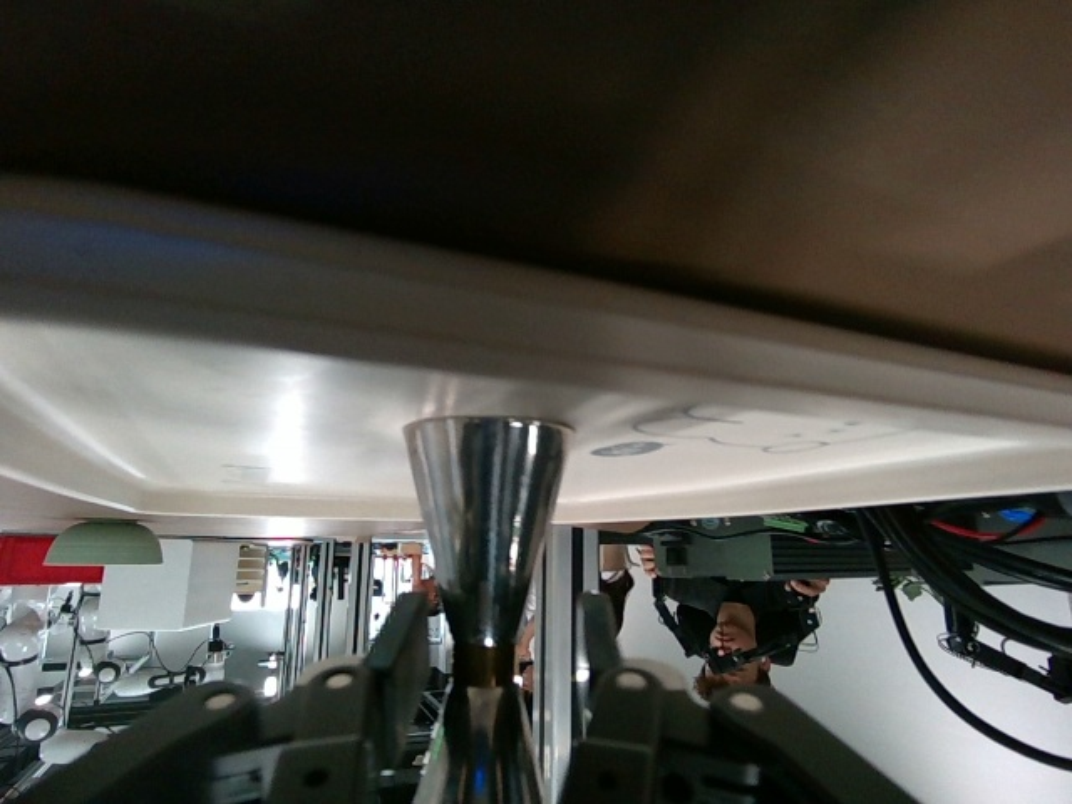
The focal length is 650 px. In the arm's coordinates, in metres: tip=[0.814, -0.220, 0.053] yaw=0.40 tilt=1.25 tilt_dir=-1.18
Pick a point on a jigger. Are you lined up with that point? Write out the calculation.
Jigger: at (486, 473)
Going straight down, the gripper lands at: (500, 445)
Error right in the image: about -0.001 m
Error up in the image: about 0.033 m, after correcting for the viewing angle (in raw pixels, the point is below the landing spot)
Image right, in the arm's axes = (cos(yaw), sin(yaw)) = (cos(0.40), sin(0.40)) = (0.921, 0.389)
Image up, in the arm's axes = (-sin(yaw), cos(yaw)) = (-0.389, 0.921)
Move = error right * image right + error up * image up = -0.001 * (0.921, 0.389) + 0.033 * (-0.389, 0.921) = (-0.014, 0.030) m
Target = tip + move = (0.814, -0.220) + (-0.014, 0.030) = (0.800, -0.190) m
Length of the move = sqrt((-0.014)^2 + 0.030^2) = 0.033 m
Lined up (within 0.02 m)? 0.033 >= 0.02, so no
